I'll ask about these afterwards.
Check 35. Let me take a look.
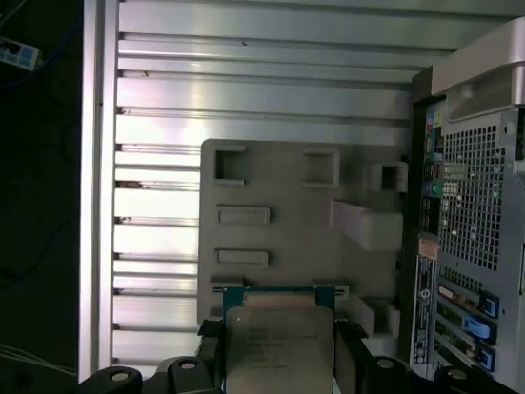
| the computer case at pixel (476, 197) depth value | 30.8 centimeters |
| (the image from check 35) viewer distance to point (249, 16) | 39.9 centimeters |
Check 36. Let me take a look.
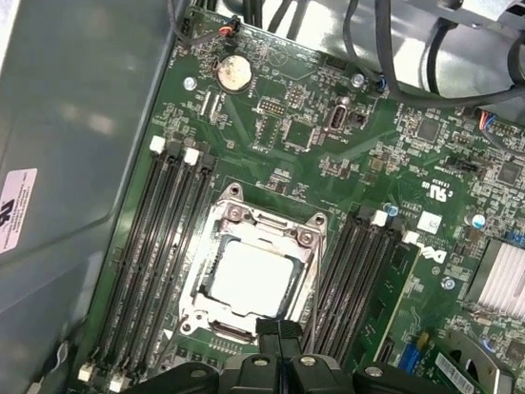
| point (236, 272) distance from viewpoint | 23.5 centimeters |
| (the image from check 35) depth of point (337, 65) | 40.7 centimeters |
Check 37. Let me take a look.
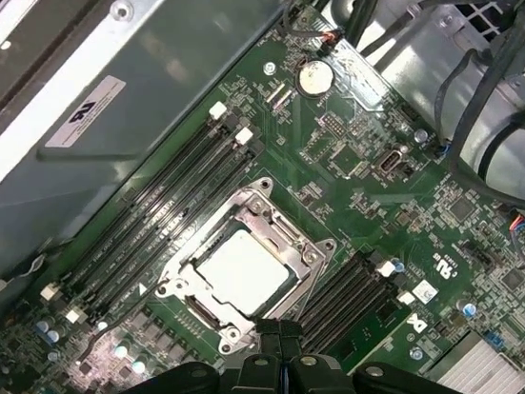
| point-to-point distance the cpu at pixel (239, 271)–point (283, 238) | 3.4 centimeters |
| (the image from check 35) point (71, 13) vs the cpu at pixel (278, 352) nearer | The cpu at pixel (278, 352) |
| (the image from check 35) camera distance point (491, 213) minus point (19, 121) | -87.8 centimeters |
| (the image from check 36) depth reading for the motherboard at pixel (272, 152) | 23.5 centimeters |
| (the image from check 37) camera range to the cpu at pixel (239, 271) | 23.5 centimeters |
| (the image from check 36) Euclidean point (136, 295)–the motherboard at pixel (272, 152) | 12.7 centimeters |
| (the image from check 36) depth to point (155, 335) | 24.3 centimeters |
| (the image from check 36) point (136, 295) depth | 24.3 centimeters |
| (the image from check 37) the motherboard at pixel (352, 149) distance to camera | 23.6 centimeters |
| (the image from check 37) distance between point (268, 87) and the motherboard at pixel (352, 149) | 6.5 centimeters |
